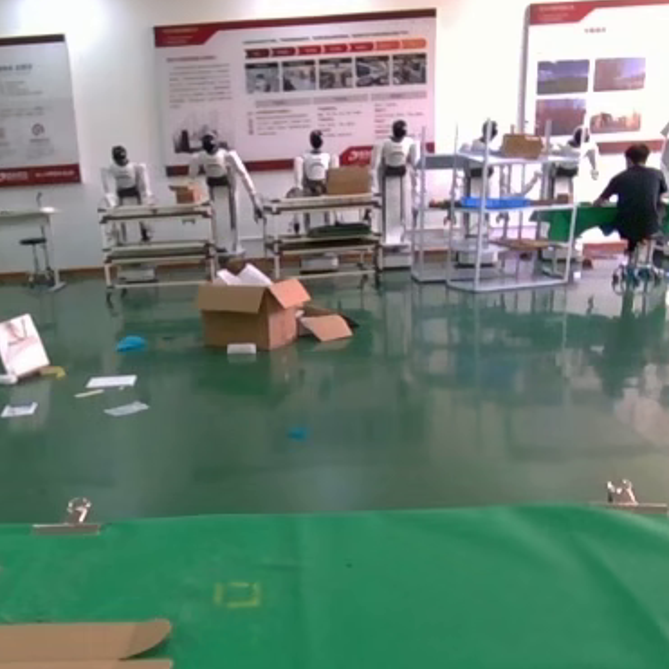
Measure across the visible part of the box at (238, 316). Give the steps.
Actual size ≈ 58.7 cm
Edges: (203, 318), (297, 313)
Apparent size = √((297 − 203)² + (318 − 313)²) = 94 px
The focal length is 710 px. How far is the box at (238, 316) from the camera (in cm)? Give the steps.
Depth = focal length × actual size / apparent size = 710 × 58.7 / 94 = 443.4 cm
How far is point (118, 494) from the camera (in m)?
2.727
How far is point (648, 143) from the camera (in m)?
6.504
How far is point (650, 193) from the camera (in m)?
5.761
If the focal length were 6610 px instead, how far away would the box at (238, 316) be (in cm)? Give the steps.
Depth = focal length × actual size / apparent size = 6610 × 58.7 / 94 = 4127.7 cm
